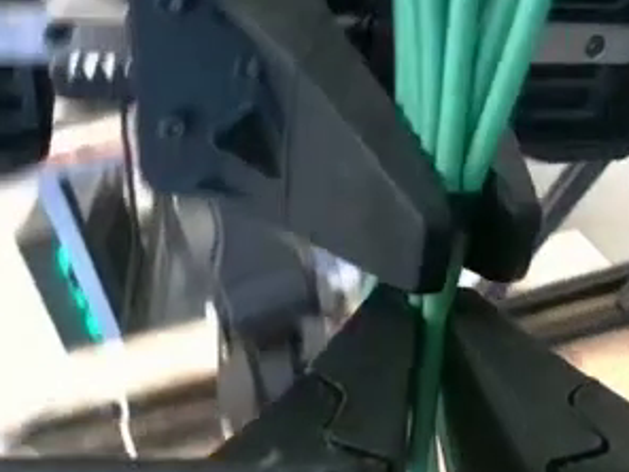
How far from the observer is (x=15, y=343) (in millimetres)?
2195

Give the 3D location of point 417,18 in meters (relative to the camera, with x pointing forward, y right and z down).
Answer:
(0.091, 0.014, -0.029)

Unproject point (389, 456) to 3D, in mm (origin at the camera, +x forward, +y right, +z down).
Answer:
(61, 7, 19)

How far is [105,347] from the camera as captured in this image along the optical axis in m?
0.77

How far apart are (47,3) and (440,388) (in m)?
0.11

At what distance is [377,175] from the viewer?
88 mm

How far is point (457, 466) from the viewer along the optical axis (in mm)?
91

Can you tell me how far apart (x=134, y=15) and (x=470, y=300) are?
74mm

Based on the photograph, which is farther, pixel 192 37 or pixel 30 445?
pixel 30 445

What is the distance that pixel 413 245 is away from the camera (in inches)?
3.40

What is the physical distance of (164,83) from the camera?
12.2 centimetres

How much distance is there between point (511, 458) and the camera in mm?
68

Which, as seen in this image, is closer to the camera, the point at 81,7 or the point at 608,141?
the point at 81,7

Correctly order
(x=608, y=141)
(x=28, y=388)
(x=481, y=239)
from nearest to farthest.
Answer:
(x=481, y=239), (x=608, y=141), (x=28, y=388)

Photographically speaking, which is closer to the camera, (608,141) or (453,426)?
(453,426)

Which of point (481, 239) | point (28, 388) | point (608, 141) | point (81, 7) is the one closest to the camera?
point (481, 239)

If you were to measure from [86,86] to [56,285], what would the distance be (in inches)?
76.19

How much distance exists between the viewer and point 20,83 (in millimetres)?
144

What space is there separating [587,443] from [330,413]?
2.4 centimetres

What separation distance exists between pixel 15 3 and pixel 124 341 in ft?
2.18

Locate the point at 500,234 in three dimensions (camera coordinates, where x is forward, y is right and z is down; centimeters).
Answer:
(10.0, 2.8, 0.0)

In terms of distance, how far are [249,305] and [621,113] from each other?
1.422 feet

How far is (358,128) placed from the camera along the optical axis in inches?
3.53
